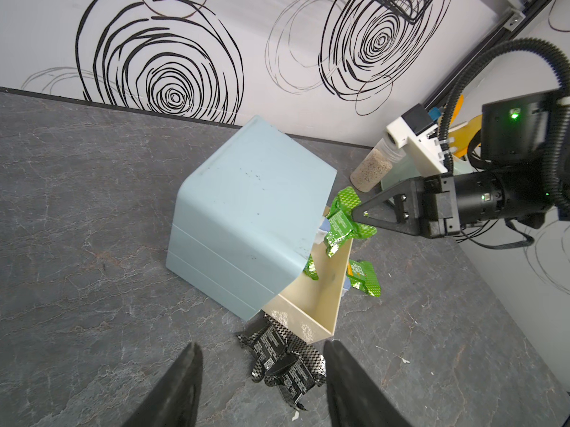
<question>How far away does the spot at x=302, y=19 sit from the point where this was shot (cm)? Tell me briefly.</question>
<answer>The z-distance from the camera to the spot at x=302, y=19 is 50.1 cm.</answer>
<question>The spot at x=123, y=397 is how far from the camera (cm)? Tell me briefly.</question>
<answer>Seen from the camera, the spot at x=123, y=397 lies at a depth of 22.8 cm.</answer>
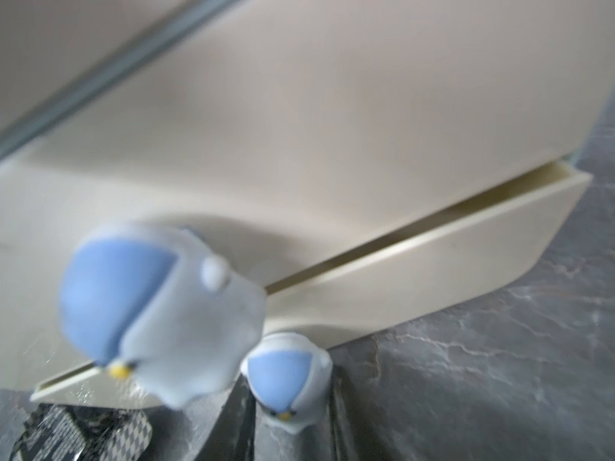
<question>How far away does the spot at x=498, y=204 sit from the point where this was shot (cm)? Tell me briefly.</question>
<answer>The z-distance from the camera to the spot at x=498, y=204 is 6.7 cm.</answer>
<question>The spot at x=397, y=411 is how far from the camera (cm)? Tell me briefly.</question>
<answer>Seen from the camera, the spot at x=397, y=411 lies at a depth of 9.4 cm.</answer>
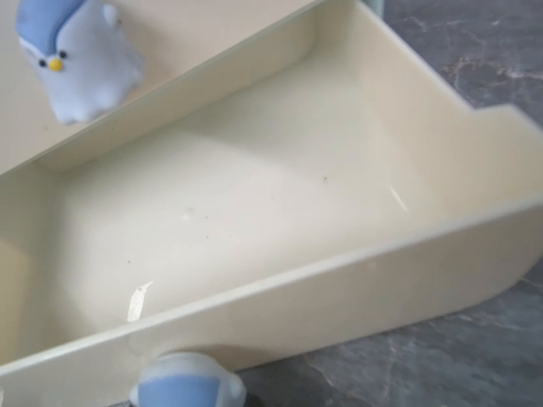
<question>How far away does the spot at x=34, y=117 sit from the point where this was shot (cm)? Tell me briefly.</question>
<answer>The z-distance from the camera to the spot at x=34, y=117 is 9.5 cm.</answer>
<question>The spot at x=323, y=401 is how far from the camera (cm)? Tell me briefly.</question>
<answer>Seen from the camera, the spot at x=323, y=401 lies at a depth of 10.2 cm.</answer>
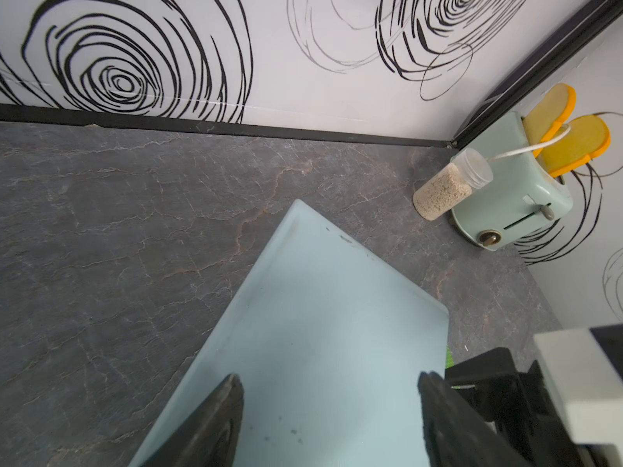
<question>How far away does the spot at x=303, y=147 sit from the point where this was shot (cm)? Tell me briefly.</question>
<answer>The z-distance from the camera to the spot at x=303, y=147 is 43.1 cm.</answer>
<question>The spot at x=211, y=140 is how far from the camera (cm)? Tell me briefly.</question>
<answer>Seen from the camera, the spot at x=211, y=140 lies at a depth of 36.0 cm.</answer>
